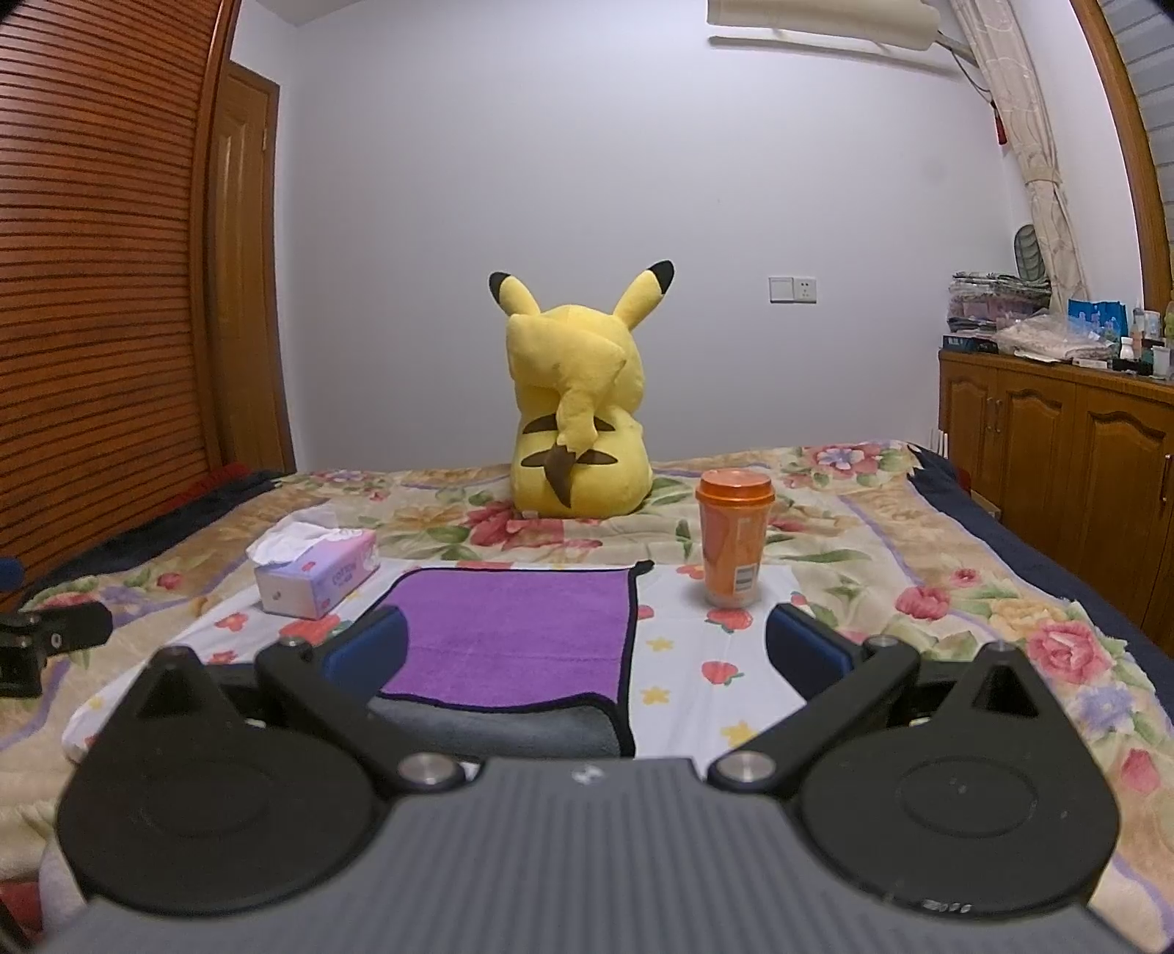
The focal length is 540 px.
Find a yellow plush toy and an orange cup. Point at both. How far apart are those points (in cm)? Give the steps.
Yellow plush toy: at (580, 459), depth ≈ 86.0 cm
Orange cup: at (735, 498), depth ≈ 51.4 cm
Offset in the image plane ≈ 16.5 cm
Depth offset = 86.0 − 51.4 = 34.6 cm
Total distance = √(offset in the image plane² + depth offset²) = √(16.5² + 34.6²) = 38.3 cm
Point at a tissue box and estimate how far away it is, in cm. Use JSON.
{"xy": [307, 588], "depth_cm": 53.1}
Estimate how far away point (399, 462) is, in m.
2.024
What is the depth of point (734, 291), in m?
1.738
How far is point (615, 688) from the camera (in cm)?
42.1
